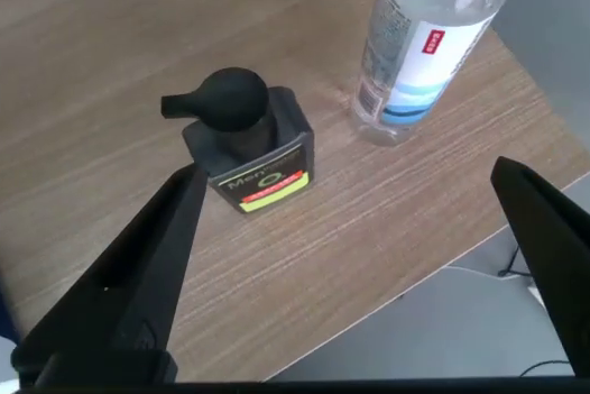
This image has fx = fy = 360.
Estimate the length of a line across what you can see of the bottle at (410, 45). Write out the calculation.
Actual size ≈ 5.3 cm
Endpoints: (370, 18), (453, 75)
Apparent size = √((453 - 370)² + (75 - 18)²) = 101 px
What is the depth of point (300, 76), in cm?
30.5
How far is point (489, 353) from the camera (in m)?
1.031
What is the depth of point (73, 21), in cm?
31.7
